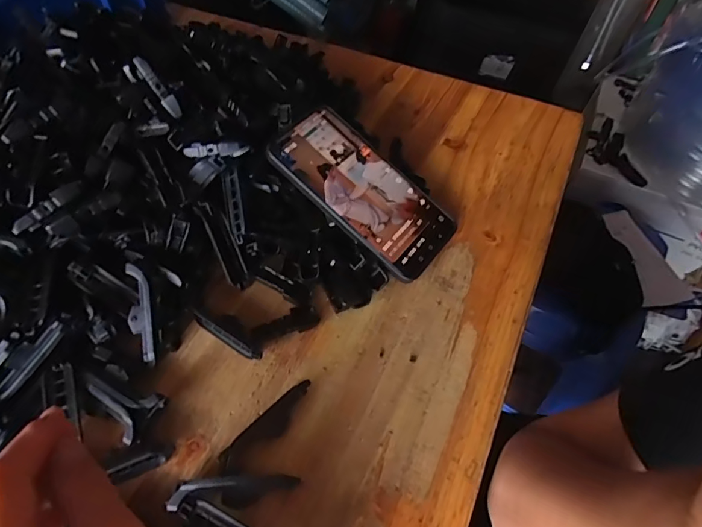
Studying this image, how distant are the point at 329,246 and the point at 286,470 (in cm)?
16.8

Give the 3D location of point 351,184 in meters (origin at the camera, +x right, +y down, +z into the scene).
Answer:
(0.001, -0.066, 0.360)

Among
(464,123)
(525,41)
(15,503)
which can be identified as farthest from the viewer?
(525,41)

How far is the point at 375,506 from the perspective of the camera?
261 mm

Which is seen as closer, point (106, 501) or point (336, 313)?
point (106, 501)

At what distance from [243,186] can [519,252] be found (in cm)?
24.0

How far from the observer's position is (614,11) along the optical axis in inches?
37.67

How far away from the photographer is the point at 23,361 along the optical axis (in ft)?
0.916

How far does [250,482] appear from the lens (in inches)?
10.15

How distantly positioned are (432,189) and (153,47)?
26.7cm

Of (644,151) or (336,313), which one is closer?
(336,313)

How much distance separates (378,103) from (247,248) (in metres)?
0.250

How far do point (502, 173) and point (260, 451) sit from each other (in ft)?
1.102

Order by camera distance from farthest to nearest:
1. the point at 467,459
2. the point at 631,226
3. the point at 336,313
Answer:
the point at 631,226 → the point at 336,313 → the point at 467,459

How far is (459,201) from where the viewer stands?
0.410 metres

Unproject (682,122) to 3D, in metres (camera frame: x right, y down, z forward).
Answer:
(0.558, -0.238, 0.728)

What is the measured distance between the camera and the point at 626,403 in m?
0.232

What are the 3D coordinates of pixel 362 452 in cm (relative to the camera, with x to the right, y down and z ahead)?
(0.7, 12.2, 27.9)

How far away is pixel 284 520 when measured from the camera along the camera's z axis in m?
0.253

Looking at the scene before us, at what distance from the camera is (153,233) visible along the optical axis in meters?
0.326

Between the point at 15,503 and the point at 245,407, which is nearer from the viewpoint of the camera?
the point at 15,503

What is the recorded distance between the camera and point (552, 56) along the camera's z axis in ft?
3.625

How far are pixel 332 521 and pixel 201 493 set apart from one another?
79 mm
